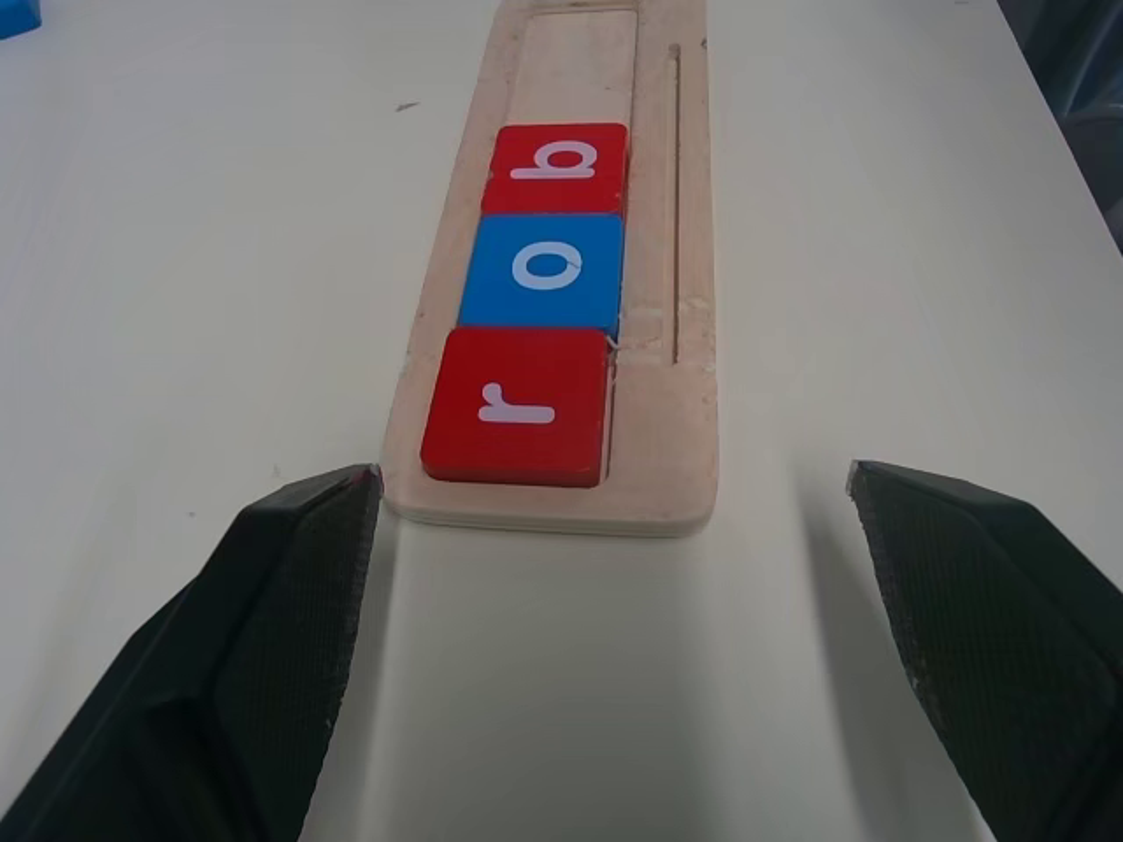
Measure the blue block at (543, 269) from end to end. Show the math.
Physical span ≈ 3.1 cm
Edges: (470, 265), (619, 275)
Span in pixels = sqrt((619 - 470)^2 + (275 - 265)^2) = 149 px
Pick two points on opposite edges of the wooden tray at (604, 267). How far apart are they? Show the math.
Physical span ≈ 6.0 cm
Edges: (429, 267), (711, 267)
Span in pixels = 711 - 429 = 282 px
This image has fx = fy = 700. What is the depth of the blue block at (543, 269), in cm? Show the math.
Distance from the camera = focal length * physical span / span in pixels = 700 * 3.1 / 149 = 14.6 cm
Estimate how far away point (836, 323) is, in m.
0.139
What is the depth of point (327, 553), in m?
0.084
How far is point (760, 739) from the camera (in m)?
0.101
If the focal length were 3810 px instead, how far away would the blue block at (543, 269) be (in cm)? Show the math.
Distance from the camera = focal length * physical span / span in pixels = 3810 * 3.1 / 149 = 79.3 cm
